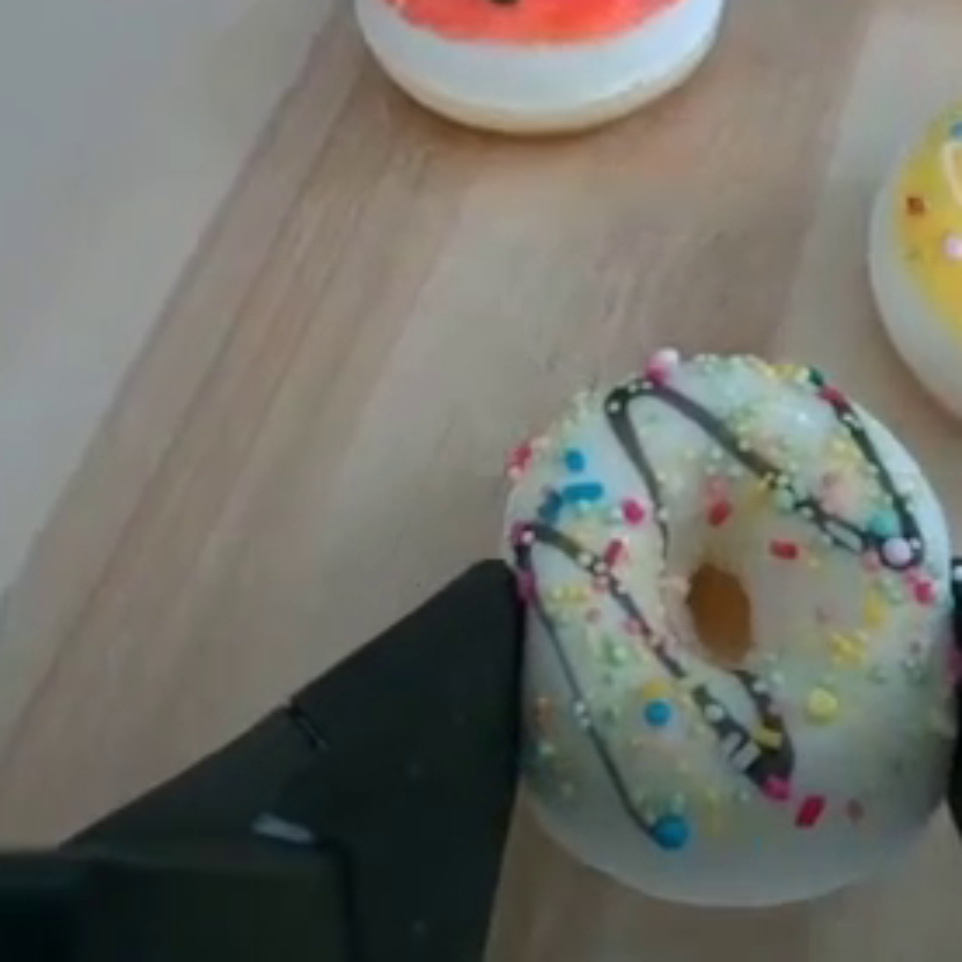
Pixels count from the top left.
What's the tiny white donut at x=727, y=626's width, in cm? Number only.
4
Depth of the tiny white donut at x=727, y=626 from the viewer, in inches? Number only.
4
